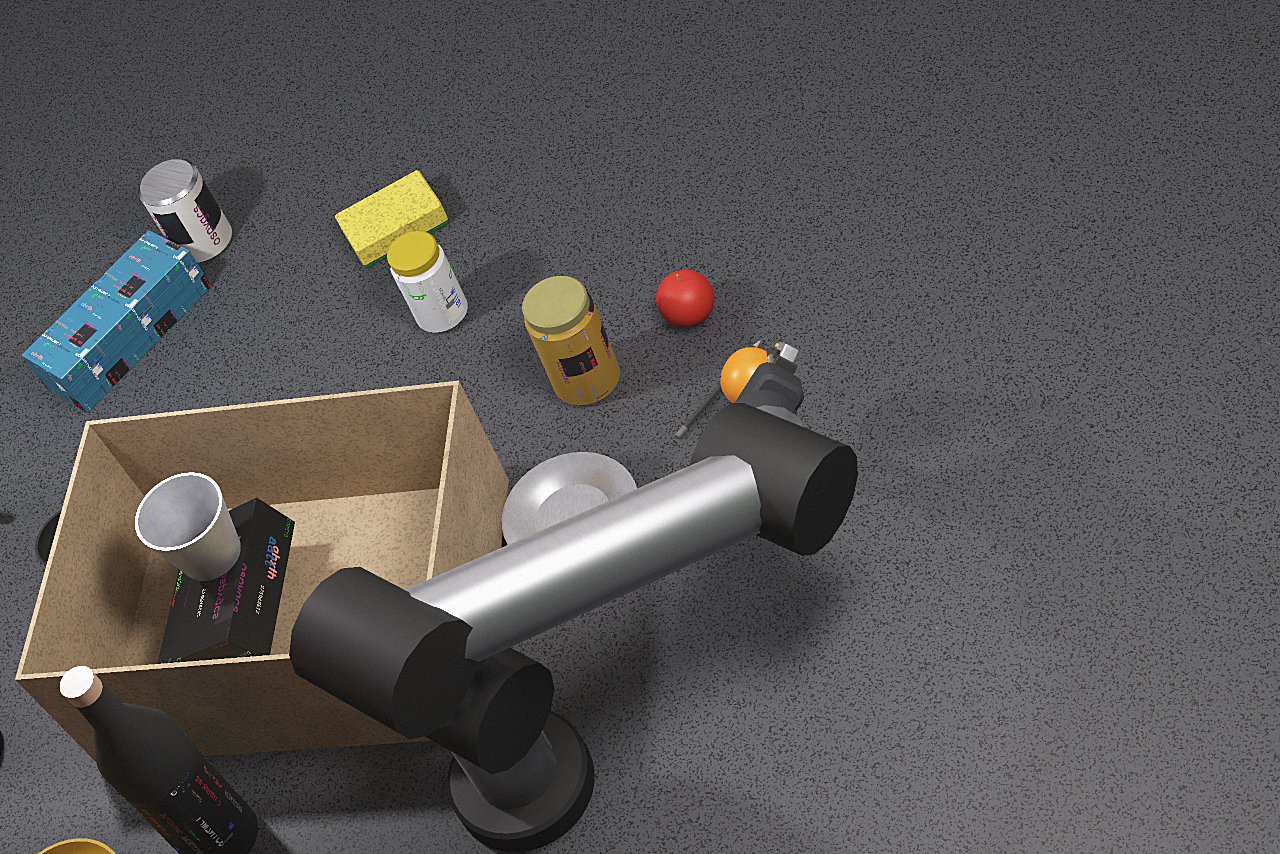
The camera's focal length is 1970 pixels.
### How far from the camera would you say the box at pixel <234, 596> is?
1.93 m

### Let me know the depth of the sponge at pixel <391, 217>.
2.28 m

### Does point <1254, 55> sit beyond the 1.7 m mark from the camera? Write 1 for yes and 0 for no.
1

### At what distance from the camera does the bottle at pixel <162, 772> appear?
1.72 m

